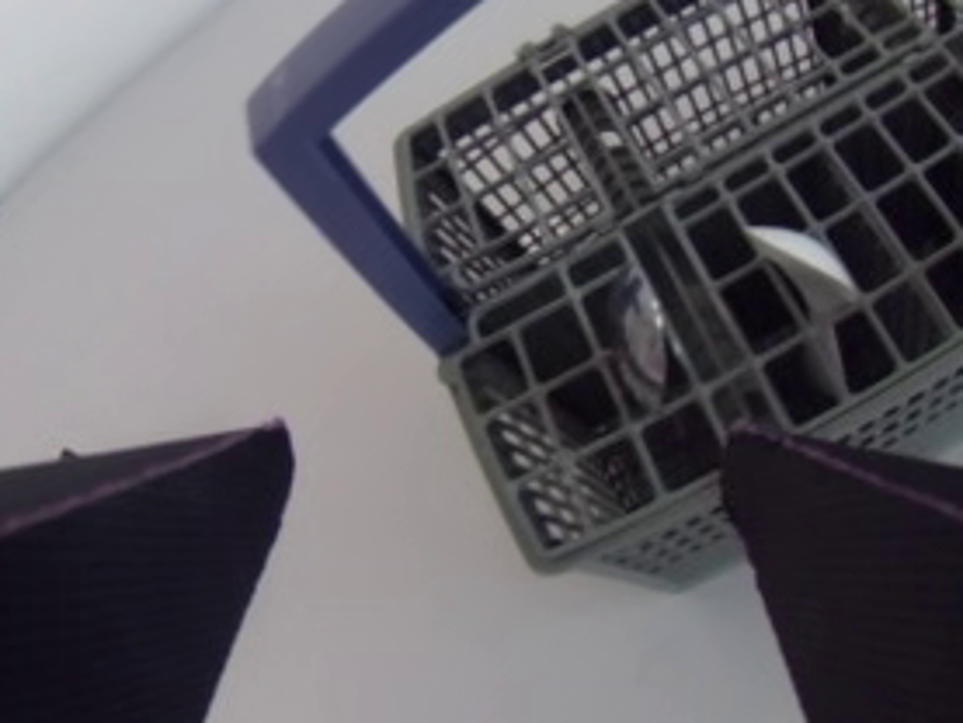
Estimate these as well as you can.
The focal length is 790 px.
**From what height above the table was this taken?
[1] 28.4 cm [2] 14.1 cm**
[1] 28.4 cm

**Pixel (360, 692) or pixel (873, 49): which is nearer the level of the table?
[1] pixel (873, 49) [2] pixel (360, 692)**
[2] pixel (360, 692)

